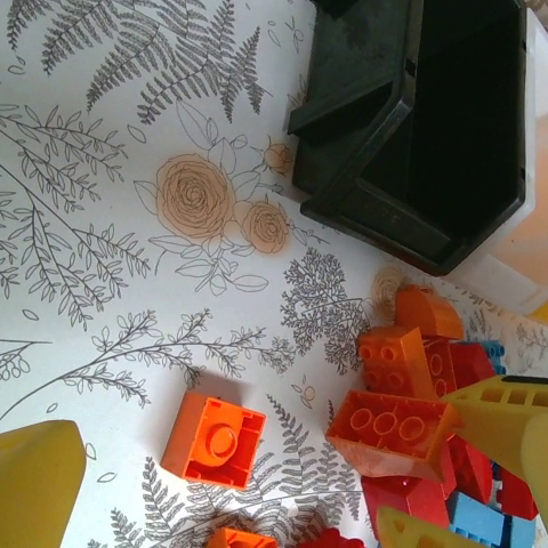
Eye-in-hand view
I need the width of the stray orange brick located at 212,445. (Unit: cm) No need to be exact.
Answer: 4 centimeters
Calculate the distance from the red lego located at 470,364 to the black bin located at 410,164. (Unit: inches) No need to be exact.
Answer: 6 inches
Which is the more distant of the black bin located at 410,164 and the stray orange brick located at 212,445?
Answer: the black bin
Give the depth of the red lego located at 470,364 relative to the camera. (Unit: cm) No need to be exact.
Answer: 29 centimeters
